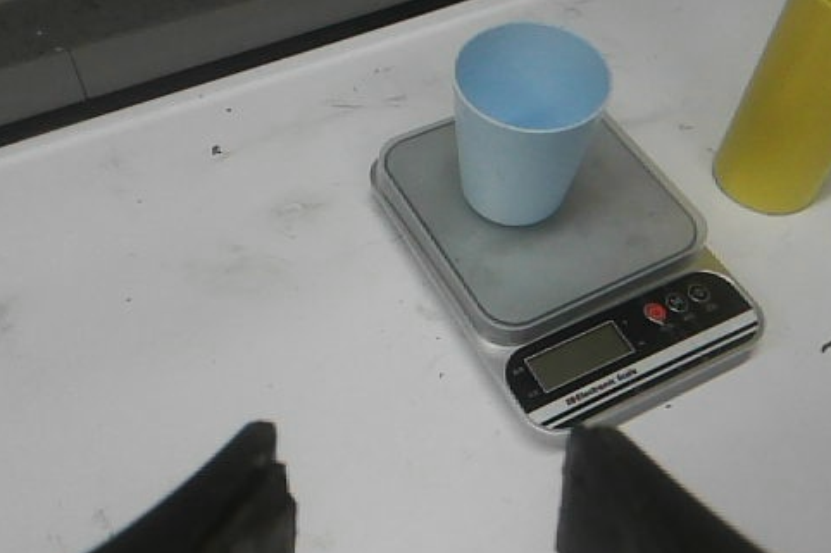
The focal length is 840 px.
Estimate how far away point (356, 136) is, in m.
0.534
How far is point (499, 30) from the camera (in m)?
0.411
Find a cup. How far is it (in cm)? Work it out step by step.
Location: (533, 85)
Edge pixels: (532, 23), (532, 223)
Span in the image = 223 - 23 = 200 px
Actual span: about 9.9 cm
Depth = focal length * actual span / span in the image = 840 * 9.9 / 200 = 41.6 cm
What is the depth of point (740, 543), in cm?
8.7
